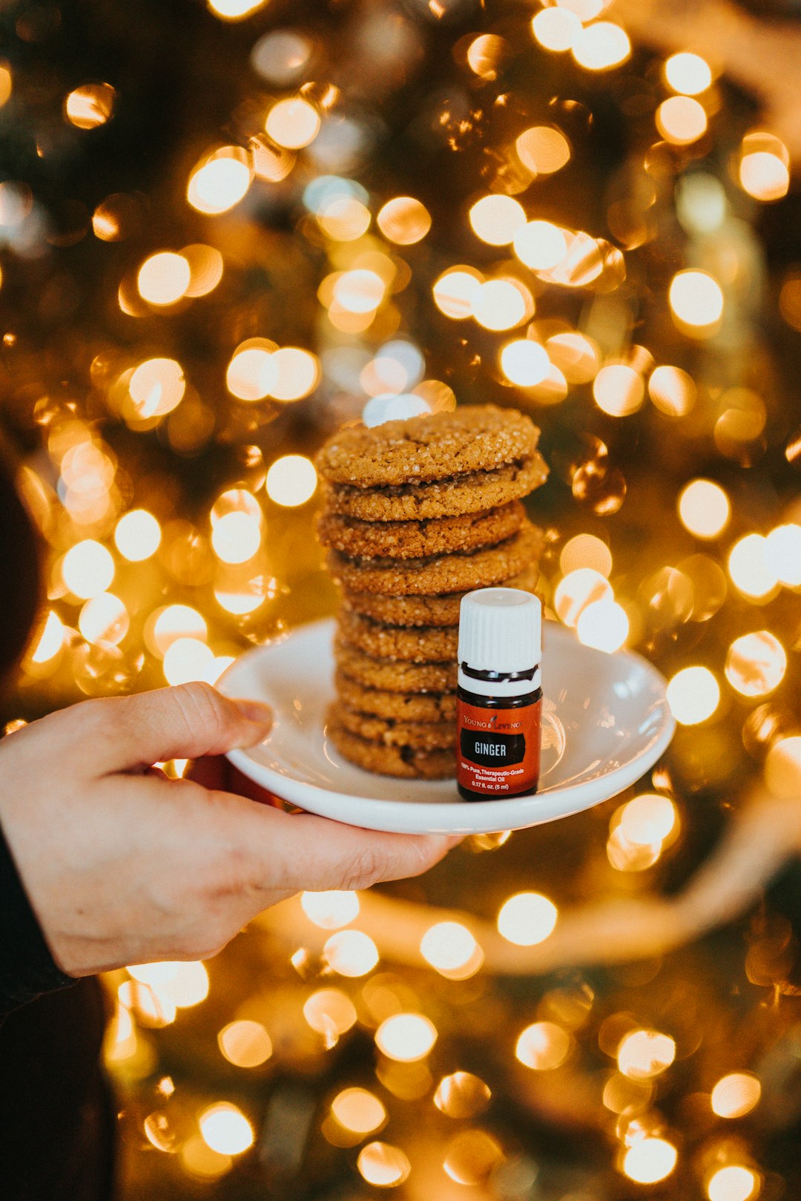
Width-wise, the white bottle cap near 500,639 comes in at 2.1 centimetres.
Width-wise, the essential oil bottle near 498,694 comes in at 2.2 centimetres.
